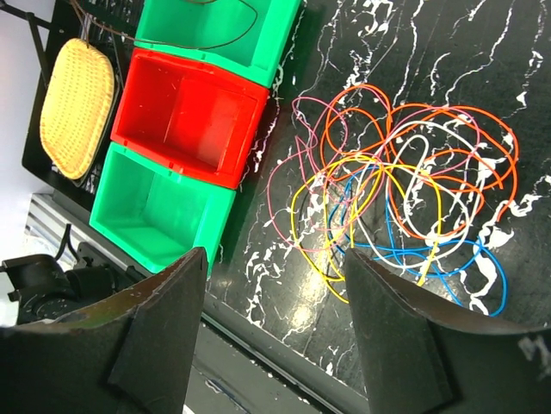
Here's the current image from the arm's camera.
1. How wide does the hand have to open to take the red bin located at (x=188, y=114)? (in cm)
Approx. 11.9 cm.
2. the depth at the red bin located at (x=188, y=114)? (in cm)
Approx. 47.1 cm.
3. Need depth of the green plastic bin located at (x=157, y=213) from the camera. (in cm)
Approx. 50.0 cm.
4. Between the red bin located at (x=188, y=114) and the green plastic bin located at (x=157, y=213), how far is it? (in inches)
Approx. 6.0 in.
